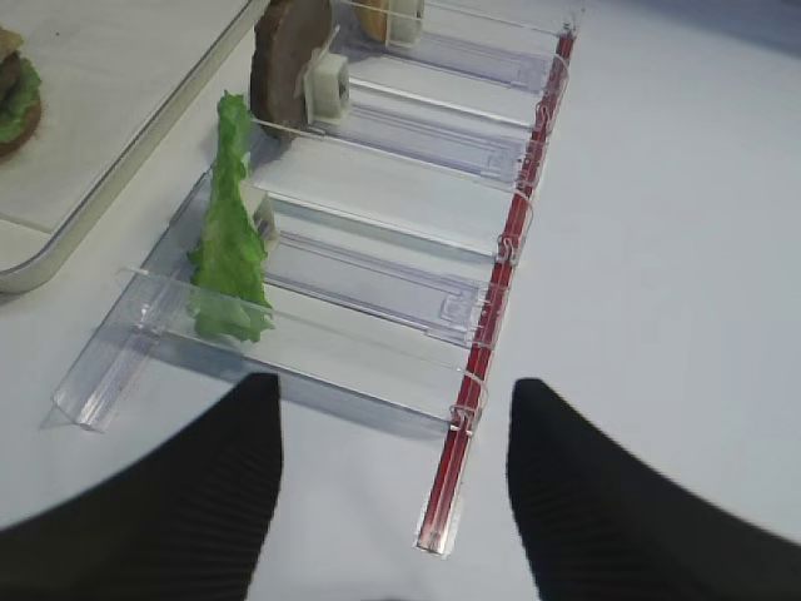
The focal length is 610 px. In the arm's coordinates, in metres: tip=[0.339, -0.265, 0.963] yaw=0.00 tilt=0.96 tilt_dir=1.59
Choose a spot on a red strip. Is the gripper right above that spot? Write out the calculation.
Red strip: pixel (457, 441)
Going straight down, the gripper lands at: (405, 554)
Error right in the image ≈ 0.024 m
Error up in the image ≈ 0.049 m
Image right, in the arm's axes = (cos(yaw), sin(yaw)) = (cos(0.00), sin(0.00)) = (1.000, 0.000)
Image up, in the arm's axes = (-sin(yaw), cos(yaw)) = (0.000, 1.000)
Move = error right × image right + error up × image up = 0.024 × (1.000, 0.000) + 0.049 × (0.000, 1.000) = (0.024, 0.049) m
New position = tip + move = (0.339, -0.265) + (0.024, 0.049) = (0.363, -0.216) m
Length of the move = √(0.024² + 0.049²) = 0.055 m
Lined up (within 0.02 m)? 0.055 ≥ 0.02, so no
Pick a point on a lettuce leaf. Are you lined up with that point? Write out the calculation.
Lettuce leaf: pixel (229, 253)
Going straight down, the gripper lands at: (405, 554)
Error right in the image ≈ -0.076 m
Error up in the image ≈ 0.110 m
Image right, in the arm's axes = (cos(yaw), sin(yaw)) = (cos(0.00), sin(0.00)) = (1.000, 0.000)
Image up, in the arm's axes = (-sin(yaw), cos(yaw)) = (0.000, 1.000)
Move = error right × image right + error up × image up = -0.076 × (1.000, 0.000) + 0.110 × (0.000, 1.000) = (-0.076, 0.110) m
New position = tip + move = (0.339, -0.265) + (-0.076, 0.110) = (0.263, -0.155) m
Length of the move = √((-0.076)² + 0.110²) = 0.134 m
Lined up (within 0.02 m)? 0.134 ≥ 0.02, so no
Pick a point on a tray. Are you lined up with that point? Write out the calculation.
Tray: pixel (388, 278)
Going straight down, the gripper lands at: (405, 554)
Error right in the image ≈ -0.010 m
Error up in the image ≈ 0.142 m
Image right, in the arm's axes = (cos(yaw), sin(yaw)) = (cos(0.00), sin(0.00)) = (1.000, 0.000)
Image up, in the arm's axes = (-sin(yaw), cos(yaw)) = (0.000, 1.000)
Move = error right × image right + error up × image up = -0.010 × (1.000, 0.000) + 0.142 × (0.000, 1.000) = (-0.010, 0.142) m
New position = tip + move = (0.339, -0.265) + (-0.010, 0.142) = (0.329, -0.123) m
Length of the move = √((-0.010)² + 0.142²) = 0.142 m
Lined up (within 0.02 m)? 0.142 ≥ 0.02, so no
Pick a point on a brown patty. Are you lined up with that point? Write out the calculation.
Brown patty: pixel (34, 113)
Going straight down, the gripper lands at: (405, 554)
Error right in the image ≈ -0.228 m
Error up in the image ≈ 0.248 m
Image right, in the arm's axes = (cos(yaw), sin(yaw)) = (cos(0.00), sin(0.00)) = (1.000, 0.000)
Image up, in the arm's axes = (-sin(yaw), cos(yaw)) = (0.000, 1.000)
Move = error right × image right + error up × image up = -0.228 × (1.000, 0.000) + 0.248 × (0.000, 1.000) = (-0.228, 0.248) m
New position = tip + move = (0.339, -0.265) + (-0.228, 0.248) = (0.111, -0.017) m
Length of the move = √((-0.228)² + 0.248²) = 0.337 m
Lined up (within 0.02 m)? 0.337 ≥ 0.02, so no
